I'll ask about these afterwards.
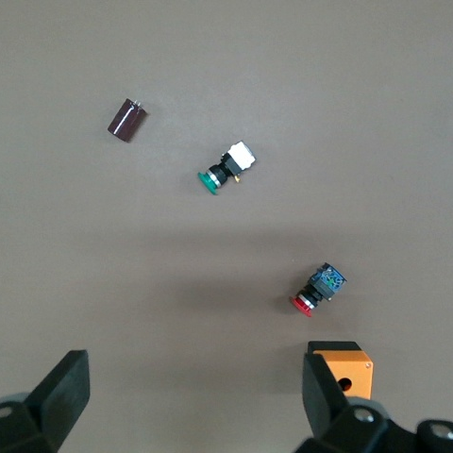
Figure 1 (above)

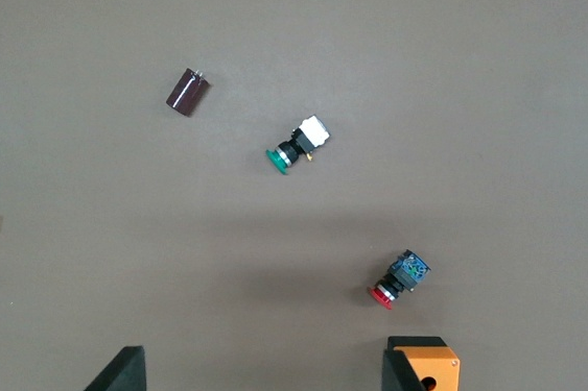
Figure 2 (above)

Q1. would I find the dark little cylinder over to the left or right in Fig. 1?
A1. left

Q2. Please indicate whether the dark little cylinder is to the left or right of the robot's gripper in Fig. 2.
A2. left

